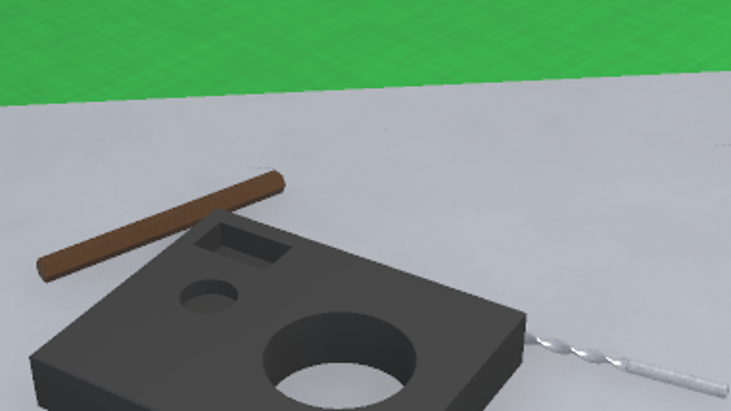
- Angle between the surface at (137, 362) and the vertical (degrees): 90
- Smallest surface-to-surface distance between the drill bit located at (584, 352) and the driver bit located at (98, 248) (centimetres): 9.6
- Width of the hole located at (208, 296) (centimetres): 1.6
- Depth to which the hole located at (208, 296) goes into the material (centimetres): 0.5
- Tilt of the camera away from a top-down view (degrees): 58
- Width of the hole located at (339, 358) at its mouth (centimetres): 3.8
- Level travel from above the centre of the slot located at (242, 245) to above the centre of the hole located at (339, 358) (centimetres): 5.6
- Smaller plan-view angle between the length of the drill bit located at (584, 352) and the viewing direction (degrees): 66
